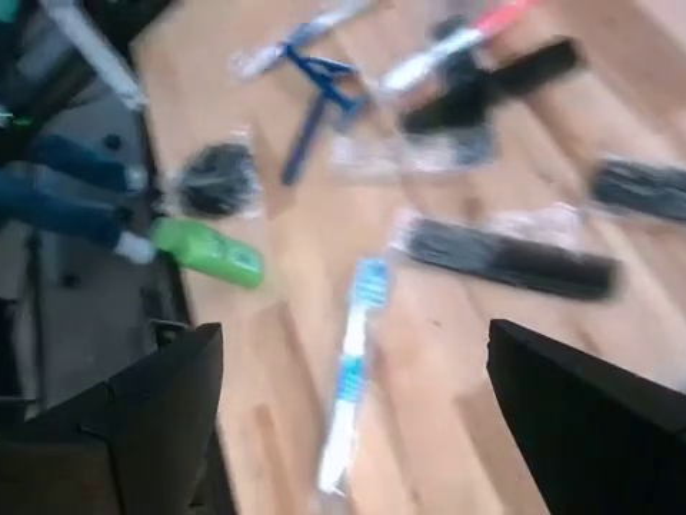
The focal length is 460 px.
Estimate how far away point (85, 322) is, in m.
1.888
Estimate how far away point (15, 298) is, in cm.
215.9
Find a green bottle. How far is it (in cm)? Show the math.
Location: (210, 252)
Endpoints: (201, 272), (215, 230)
Span in the image = sqrt((215 - 201)**2 + (272 - 230)**2) = 44 px
True span ~ 3.3 cm
Depth = focal length * true span / span in the image = 460 * 3.3 / 44 = 34.5 cm
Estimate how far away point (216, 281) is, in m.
0.416
